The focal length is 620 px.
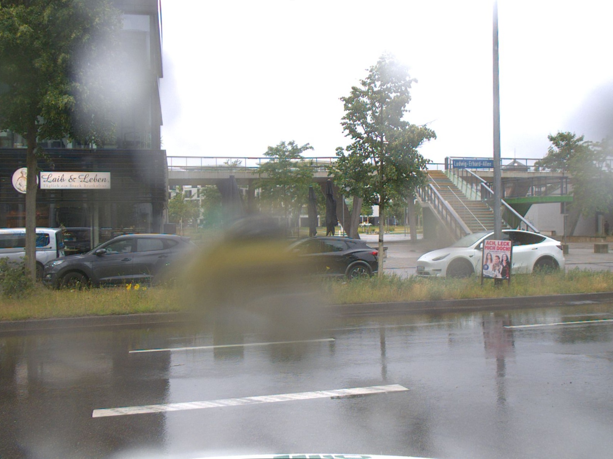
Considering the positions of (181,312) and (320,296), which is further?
(320,296)

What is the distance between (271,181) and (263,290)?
33.7 metres

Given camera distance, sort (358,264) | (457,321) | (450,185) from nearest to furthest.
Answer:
(457,321), (358,264), (450,185)

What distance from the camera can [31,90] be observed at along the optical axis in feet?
43.0

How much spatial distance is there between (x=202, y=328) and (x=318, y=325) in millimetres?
2367

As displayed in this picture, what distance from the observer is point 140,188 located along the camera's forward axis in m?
27.8

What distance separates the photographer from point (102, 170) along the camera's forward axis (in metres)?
27.5

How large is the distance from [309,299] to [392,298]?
70.4 inches

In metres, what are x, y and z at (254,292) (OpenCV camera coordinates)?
(-1.14, 1.30, 13.49)

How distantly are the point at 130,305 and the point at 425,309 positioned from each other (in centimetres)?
603

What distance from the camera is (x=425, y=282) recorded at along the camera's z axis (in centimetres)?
1605

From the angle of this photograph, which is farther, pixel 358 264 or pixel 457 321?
pixel 358 264

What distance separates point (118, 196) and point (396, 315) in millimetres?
18372

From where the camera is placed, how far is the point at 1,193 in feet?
103

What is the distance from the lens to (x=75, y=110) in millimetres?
12265

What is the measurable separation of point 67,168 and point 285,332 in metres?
18.4

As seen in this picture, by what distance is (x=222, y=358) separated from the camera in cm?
1582

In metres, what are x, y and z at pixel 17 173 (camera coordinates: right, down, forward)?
(-12.49, -2.33, 26.39)

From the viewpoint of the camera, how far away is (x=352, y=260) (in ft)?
60.2

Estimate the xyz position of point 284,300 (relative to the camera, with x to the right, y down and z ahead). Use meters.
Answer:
(-0.45, 1.40, 12.84)

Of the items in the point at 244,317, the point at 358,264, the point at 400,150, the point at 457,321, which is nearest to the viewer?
the point at 244,317

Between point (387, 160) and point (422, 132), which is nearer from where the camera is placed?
point (422, 132)

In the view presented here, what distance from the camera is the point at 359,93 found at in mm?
16281
